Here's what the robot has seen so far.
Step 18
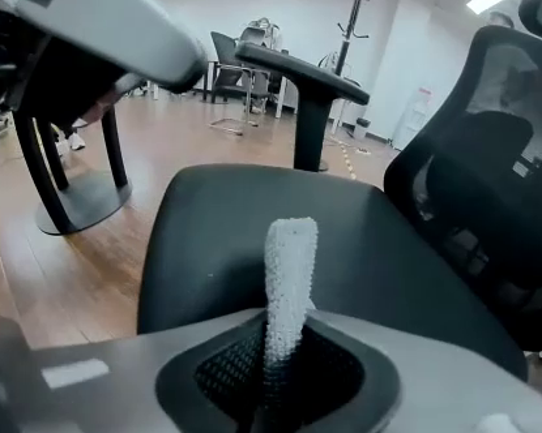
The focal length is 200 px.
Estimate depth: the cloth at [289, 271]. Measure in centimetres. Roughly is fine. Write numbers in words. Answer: nine centimetres
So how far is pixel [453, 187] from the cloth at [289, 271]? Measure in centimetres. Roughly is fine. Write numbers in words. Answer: forty centimetres
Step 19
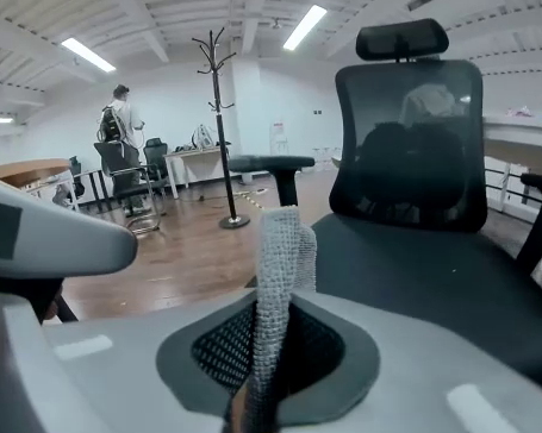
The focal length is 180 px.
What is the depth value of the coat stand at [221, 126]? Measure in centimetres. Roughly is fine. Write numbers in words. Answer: one hundred thirty-six centimetres
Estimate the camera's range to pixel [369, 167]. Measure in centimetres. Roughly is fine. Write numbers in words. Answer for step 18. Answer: one hundred eighty-four centimetres
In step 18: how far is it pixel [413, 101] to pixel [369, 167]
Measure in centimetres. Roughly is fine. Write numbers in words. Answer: one hundred ninety-three centimetres
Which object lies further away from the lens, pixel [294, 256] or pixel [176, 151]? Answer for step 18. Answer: pixel [176, 151]
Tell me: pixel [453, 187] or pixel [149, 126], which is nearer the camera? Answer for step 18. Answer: pixel [453, 187]
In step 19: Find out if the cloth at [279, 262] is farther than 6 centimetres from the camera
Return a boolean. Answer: true
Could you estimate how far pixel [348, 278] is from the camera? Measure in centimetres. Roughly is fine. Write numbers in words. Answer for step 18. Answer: nineteen centimetres
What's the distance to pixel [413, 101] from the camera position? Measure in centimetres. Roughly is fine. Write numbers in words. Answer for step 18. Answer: two hundred forty-one centimetres
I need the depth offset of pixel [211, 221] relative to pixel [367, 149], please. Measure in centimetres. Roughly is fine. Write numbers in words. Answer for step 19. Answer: one hundred twenty-eight centimetres
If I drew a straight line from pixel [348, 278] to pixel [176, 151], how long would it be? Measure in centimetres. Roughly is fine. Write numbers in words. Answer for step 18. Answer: one hundred fifty-eight centimetres
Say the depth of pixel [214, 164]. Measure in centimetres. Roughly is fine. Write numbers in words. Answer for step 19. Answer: three hundred forty-four centimetres
